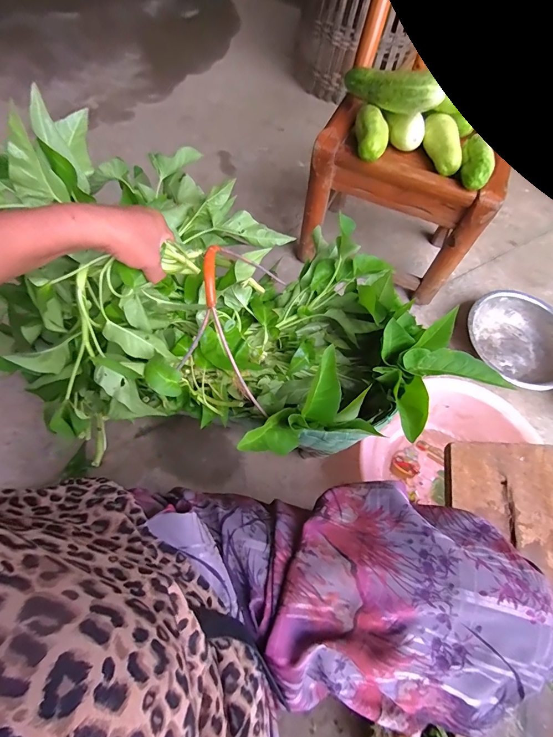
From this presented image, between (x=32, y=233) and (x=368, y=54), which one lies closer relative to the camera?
(x=32, y=233)

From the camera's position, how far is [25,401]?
0.780 metres

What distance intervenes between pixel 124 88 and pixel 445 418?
1.709 m

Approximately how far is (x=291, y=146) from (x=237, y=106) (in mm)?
306

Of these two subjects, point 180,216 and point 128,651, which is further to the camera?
point 180,216

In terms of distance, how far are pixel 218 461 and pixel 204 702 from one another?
1.649 feet

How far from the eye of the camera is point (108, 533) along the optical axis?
0.294 meters

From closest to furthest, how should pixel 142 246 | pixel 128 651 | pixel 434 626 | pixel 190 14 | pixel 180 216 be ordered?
pixel 128 651 < pixel 434 626 < pixel 142 246 < pixel 180 216 < pixel 190 14

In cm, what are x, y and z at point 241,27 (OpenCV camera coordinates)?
(-17.0, -164.6, 170.2)

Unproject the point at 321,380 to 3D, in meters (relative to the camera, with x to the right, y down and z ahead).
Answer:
(0.063, 0.017, 0.491)

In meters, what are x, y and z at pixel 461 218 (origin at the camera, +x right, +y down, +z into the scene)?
(0.377, -0.306, 0.716)

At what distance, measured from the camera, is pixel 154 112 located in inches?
52.52

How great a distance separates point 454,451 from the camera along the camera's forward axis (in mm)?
525

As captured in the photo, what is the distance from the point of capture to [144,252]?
39.2 centimetres

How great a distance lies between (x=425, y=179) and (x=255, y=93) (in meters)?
1.130

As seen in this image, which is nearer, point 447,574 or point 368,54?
point 447,574

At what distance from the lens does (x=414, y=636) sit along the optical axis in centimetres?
29.8

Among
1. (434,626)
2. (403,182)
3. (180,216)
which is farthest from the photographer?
(403,182)

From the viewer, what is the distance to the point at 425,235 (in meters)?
1.084

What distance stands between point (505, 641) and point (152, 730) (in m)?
0.292

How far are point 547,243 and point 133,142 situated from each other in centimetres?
140.2

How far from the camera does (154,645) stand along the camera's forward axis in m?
0.167

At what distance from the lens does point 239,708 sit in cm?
26.0
